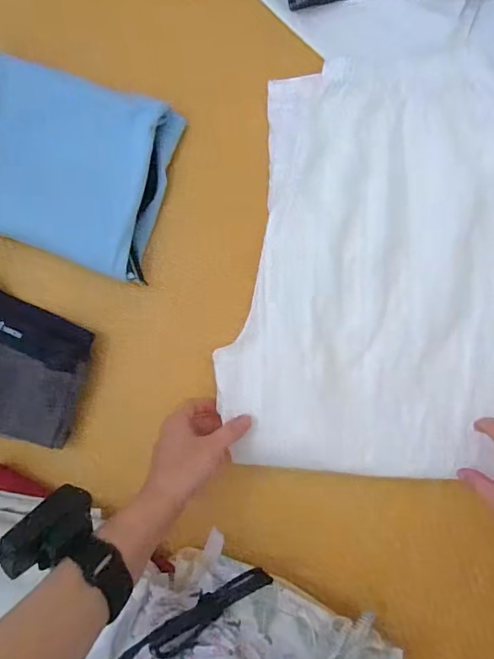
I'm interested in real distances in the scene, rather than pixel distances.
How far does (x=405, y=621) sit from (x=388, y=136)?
19.17 inches

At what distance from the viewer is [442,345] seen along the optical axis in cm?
50.5

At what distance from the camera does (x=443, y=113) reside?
0.489 m

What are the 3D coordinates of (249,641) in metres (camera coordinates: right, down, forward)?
(0.002, 0.277, 0.446)

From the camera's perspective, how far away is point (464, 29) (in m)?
0.501

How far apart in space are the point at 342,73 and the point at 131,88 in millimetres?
224

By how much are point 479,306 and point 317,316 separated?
15.5 cm

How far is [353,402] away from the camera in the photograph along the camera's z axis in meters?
0.499

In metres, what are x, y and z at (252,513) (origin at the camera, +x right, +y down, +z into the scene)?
(0.005, 0.199, 0.543)

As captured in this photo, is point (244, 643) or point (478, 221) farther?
point (478, 221)

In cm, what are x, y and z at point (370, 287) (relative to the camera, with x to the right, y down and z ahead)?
(12.2, -4.1, 50.8)

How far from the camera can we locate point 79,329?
1.731ft

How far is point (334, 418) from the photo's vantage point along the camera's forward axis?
494 millimetres

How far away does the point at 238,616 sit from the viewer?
17.90 inches

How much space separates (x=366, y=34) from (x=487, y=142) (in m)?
0.166

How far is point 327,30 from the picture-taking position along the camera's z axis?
52.5cm

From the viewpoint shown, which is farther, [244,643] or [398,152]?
[398,152]

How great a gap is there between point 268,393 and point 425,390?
153 mm

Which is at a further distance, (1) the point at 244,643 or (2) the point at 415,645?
(2) the point at 415,645

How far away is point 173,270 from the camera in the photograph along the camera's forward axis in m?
0.562

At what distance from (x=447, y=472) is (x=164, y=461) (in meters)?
0.264
